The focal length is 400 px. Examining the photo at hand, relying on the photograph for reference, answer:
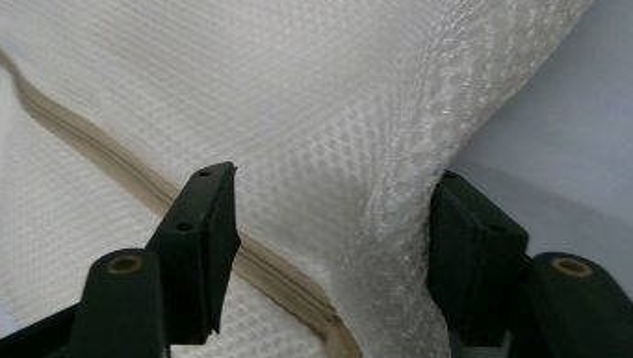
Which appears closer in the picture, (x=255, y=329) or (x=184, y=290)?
(x=184, y=290)

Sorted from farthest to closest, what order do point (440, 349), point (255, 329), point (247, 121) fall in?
point (247, 121) > point (255, 329) > point (440, 349)

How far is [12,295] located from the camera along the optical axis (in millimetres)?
190

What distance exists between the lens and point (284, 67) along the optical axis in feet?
0.50

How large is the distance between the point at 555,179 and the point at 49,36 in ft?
0.78

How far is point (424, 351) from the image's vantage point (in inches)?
3.60

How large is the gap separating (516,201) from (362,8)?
0.08 metres

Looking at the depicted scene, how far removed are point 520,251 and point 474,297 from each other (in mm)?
11

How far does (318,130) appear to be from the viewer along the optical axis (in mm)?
134

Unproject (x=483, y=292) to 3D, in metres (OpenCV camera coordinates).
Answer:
(0.029, 0.020, 0.073)

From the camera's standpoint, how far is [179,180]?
160 mm

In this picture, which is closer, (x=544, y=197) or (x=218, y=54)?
(x=544, y=197)

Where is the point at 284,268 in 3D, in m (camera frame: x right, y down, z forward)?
(-0.010, 0.027, 0.121)

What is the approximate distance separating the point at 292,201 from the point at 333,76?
4.9cm

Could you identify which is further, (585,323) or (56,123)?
(56,123)

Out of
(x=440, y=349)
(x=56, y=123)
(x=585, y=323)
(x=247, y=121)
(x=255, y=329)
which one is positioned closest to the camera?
(x=585, y=323)

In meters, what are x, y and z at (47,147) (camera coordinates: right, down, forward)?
(-0.139, -0.016, 0.198)

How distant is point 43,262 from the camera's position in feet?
0.60

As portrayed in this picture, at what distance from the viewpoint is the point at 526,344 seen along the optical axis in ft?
0.22

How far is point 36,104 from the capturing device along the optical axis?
20.6 cm

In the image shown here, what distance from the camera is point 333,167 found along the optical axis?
0.389ft

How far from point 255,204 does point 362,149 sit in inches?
1.54

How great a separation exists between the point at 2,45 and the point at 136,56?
0.11 meters
